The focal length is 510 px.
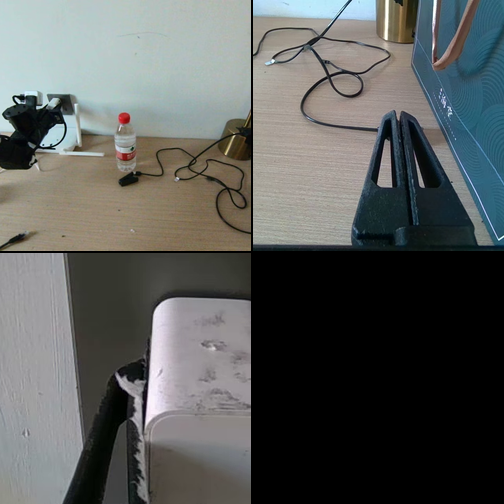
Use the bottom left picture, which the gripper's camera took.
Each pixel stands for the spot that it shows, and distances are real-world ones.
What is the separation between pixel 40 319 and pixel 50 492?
70 mm

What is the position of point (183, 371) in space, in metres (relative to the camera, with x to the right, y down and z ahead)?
(0.012, -0.001, 0.107)

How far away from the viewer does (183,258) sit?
0.13m

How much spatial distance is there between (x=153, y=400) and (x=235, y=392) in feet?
0.05

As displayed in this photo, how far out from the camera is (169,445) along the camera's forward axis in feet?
0.32

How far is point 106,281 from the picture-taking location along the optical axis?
138mm

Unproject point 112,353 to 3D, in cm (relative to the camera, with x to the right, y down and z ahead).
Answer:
(-0.3, -0.7, 15.0)

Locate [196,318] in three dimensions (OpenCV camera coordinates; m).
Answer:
(0.018, -0.015, 0.127)

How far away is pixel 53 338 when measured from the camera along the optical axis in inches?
6.18

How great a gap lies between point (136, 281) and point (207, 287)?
0.02m

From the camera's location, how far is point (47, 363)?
16.2cm

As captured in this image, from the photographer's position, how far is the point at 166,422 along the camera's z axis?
0.318 ft

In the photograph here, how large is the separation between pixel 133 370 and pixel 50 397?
1.91 inches

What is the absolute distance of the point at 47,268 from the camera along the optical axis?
146mm

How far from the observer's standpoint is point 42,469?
0.18 meters

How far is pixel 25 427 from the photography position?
0.577 feet
